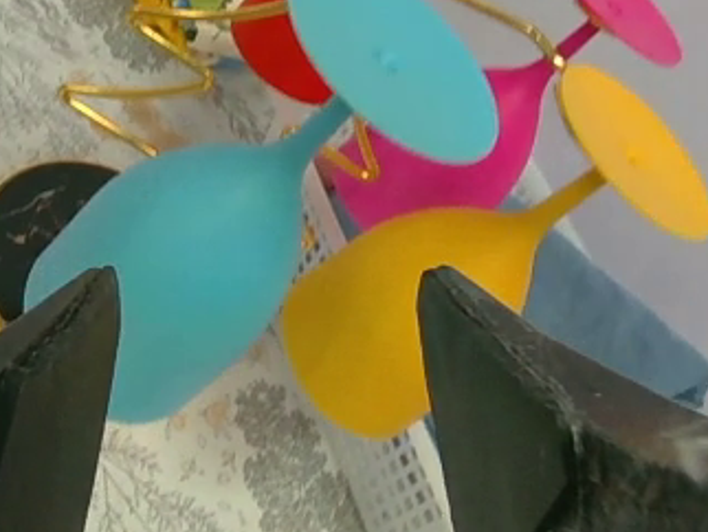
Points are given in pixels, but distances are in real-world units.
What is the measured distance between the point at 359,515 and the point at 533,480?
477mm

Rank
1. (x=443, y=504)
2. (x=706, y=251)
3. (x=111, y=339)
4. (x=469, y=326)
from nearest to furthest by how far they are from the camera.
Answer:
(x=469, y=326)
(x=111, y=339)
(x=443, y=504)
(x=706, y=251)

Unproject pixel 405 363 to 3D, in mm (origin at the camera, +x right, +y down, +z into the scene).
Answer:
(20, 38, 354)

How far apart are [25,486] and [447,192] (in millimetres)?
352

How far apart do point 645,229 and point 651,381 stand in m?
0.174

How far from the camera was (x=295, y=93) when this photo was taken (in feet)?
1.544

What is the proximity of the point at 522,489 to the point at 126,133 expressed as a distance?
0.527m

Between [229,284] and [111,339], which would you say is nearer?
[111,339]

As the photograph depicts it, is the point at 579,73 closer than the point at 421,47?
No

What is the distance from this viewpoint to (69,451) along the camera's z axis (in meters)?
0.115

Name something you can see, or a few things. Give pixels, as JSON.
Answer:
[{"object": "cyan glass", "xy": [201, 264]}]

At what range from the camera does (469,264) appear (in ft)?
1.126

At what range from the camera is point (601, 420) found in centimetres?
8.5

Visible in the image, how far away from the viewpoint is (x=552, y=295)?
0.608m

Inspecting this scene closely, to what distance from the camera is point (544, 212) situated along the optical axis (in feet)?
1.100

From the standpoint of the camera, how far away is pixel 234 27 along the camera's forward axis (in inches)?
18.56

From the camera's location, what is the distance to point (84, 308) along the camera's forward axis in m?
0.122

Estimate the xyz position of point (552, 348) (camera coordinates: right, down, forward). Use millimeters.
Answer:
(24, 10, 108)
